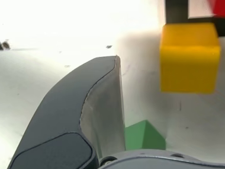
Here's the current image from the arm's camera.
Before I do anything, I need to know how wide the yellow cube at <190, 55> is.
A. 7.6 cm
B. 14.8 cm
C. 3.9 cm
C
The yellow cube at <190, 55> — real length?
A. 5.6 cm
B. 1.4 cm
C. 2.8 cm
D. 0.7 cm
A
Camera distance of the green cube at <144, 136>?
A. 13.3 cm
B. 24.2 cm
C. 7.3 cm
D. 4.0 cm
B
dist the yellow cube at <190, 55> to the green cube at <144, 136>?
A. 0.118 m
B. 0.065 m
A
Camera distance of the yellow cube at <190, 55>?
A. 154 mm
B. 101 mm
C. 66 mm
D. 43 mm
A
